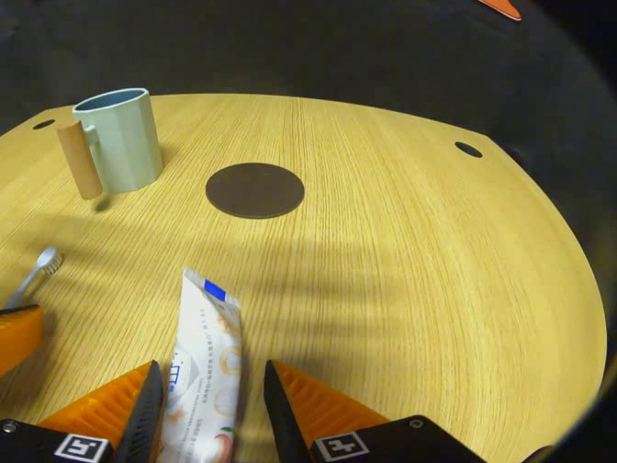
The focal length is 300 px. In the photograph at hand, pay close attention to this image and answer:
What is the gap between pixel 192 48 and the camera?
1.361 feet

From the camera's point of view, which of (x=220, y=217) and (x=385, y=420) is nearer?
(x=385, y=420)

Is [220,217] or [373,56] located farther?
[373,56]

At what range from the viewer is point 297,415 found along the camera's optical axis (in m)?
0.09

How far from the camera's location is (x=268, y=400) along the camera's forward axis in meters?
0.12

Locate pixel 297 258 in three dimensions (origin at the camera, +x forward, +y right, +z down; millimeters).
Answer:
(201, -8, 21)

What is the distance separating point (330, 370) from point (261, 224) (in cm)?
13.0

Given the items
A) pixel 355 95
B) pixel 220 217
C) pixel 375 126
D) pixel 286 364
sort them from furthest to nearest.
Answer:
1. pixel 355 95
2. pixel 375 126
3. pixel 220 217
4. pixel 286 364

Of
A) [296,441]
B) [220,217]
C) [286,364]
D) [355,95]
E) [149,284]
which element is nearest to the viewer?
[296,441]

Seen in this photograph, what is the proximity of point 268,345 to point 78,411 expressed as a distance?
10.4cm

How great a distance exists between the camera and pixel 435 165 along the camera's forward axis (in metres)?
0.35

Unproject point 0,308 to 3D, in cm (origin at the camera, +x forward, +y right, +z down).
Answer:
(11.7, -21.4, 6.4)

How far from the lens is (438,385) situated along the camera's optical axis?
0.472 ft

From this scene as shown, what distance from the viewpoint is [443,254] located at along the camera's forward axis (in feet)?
0.74

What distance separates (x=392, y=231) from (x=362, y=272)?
58 millimetres

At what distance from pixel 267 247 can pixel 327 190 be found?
9.6 centimetres

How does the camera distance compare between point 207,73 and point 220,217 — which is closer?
point 220,217

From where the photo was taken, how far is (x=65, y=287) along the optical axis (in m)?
0.15

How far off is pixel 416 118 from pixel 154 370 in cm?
57.2

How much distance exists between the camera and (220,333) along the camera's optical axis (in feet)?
0.42

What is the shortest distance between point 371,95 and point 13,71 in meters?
0.84

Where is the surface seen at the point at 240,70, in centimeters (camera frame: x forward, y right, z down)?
(45.7, -9.7, -33.5)

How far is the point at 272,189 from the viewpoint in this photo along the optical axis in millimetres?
255
